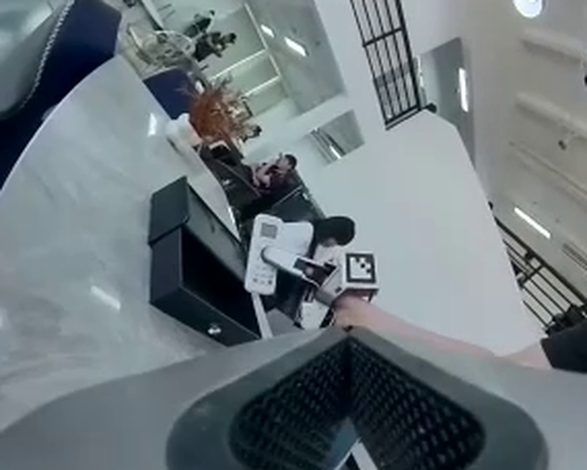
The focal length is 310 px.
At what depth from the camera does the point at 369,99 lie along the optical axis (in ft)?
14.011

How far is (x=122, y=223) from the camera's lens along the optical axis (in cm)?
47.0

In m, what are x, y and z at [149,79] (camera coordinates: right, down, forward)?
(-0.569, -0.566, 1.059)

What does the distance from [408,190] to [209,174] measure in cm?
327.1

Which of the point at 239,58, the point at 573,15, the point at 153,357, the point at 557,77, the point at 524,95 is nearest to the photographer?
the point at 153,357

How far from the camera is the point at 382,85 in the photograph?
431.8 centimetres

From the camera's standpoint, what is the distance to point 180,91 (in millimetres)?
1044

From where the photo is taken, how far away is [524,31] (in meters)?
3.628

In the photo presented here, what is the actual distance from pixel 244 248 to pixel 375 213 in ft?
10.764

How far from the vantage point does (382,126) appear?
464.5cm

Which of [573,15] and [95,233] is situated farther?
[573,15]

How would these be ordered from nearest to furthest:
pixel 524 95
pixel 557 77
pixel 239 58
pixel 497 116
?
pixel 557 77, pixel 524 95, pixel 497 116, pixel 239 58

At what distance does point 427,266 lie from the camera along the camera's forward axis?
11.085 feet

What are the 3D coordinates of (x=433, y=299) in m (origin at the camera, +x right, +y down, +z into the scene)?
(1.499, 0.753, 3.218)

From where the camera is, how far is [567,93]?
11.753ft

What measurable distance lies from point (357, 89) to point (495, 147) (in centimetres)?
367.4

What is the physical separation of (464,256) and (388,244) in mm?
908

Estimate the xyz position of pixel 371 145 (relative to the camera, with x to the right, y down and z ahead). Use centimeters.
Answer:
(113.7, -130.2, 431.5)

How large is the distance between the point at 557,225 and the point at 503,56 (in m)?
3.582

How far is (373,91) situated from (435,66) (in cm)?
151.1

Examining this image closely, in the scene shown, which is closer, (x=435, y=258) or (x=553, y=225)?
(x=435, y=258)

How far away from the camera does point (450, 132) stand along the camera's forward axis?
402.0 cm

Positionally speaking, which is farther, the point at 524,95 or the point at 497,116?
the point at 497,116
